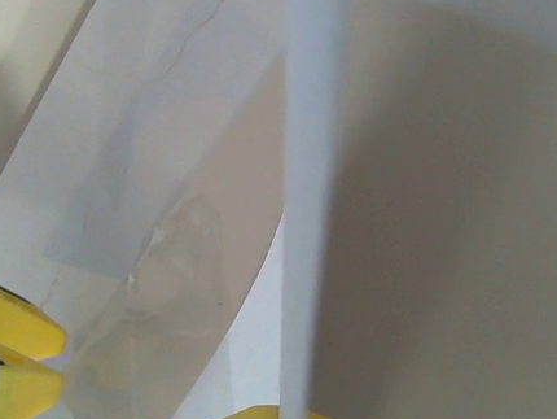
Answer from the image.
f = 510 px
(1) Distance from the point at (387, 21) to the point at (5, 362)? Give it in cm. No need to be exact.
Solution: 24 centimeters
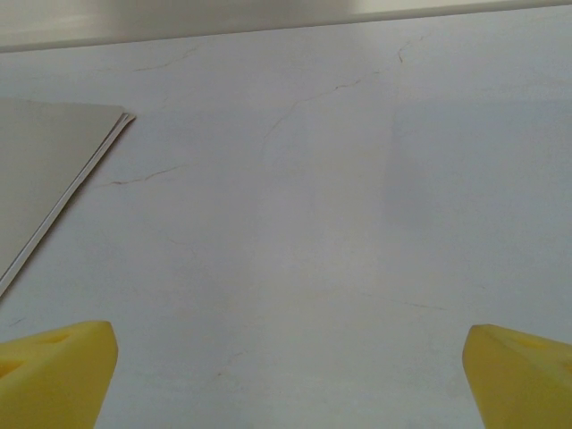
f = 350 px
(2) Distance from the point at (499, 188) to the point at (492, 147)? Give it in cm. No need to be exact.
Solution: 4 centimeters
